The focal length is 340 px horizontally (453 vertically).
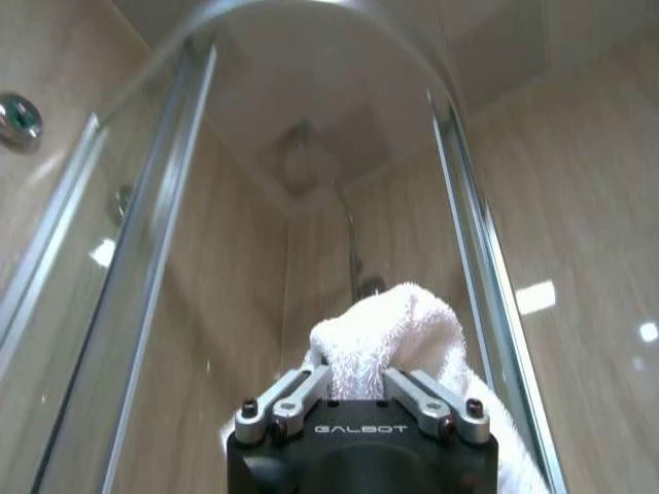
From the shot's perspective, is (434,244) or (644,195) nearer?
(644,195)

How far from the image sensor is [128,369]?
402 millimetres

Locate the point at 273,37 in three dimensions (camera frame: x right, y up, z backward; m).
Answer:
(-0.187, 0.521, -1.070)

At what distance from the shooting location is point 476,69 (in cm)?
111.1

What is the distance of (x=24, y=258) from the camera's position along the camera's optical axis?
69.8 cm

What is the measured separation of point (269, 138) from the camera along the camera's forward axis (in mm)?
1269

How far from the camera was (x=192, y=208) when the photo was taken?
114.1 centimetres

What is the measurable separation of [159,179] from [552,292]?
0.899 m

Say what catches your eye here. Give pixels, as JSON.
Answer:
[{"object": "towel", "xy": [396, 324]}]

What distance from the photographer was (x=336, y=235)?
1.423 metres

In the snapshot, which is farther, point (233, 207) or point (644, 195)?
point (233, 207)

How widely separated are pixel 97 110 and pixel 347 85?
764mm

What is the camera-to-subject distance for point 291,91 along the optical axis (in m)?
1.196

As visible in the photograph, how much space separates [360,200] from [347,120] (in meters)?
0.281

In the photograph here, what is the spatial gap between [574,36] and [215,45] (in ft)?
3.461

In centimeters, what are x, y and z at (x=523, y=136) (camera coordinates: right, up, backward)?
(60.8, 28.1, -105.6)

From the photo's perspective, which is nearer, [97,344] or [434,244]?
[97,344]

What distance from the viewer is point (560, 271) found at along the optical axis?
0.843 meters
